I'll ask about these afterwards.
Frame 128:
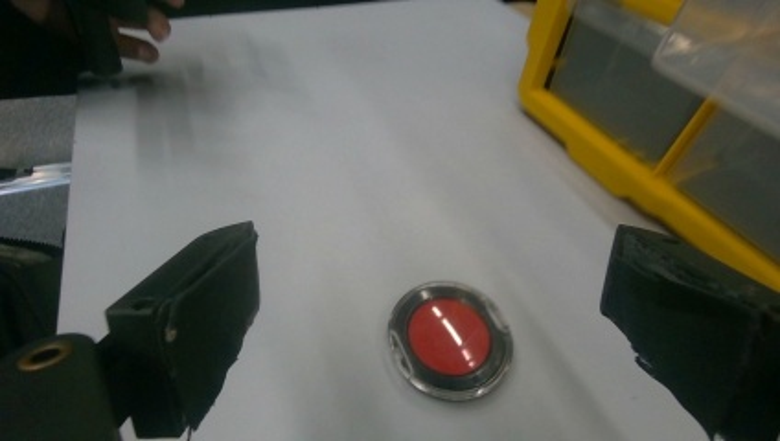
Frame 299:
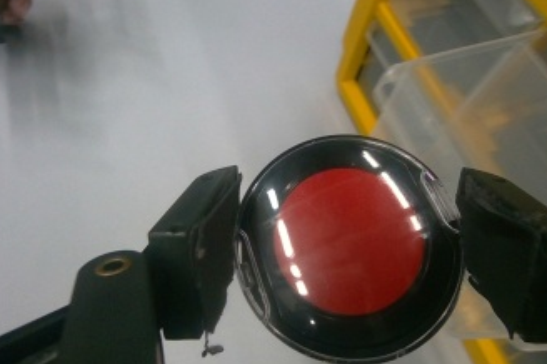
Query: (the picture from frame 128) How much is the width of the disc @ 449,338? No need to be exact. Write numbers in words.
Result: fifty-eight millimetres
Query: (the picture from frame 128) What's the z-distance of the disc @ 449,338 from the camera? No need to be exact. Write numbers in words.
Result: one hundred ninety-six millimetres
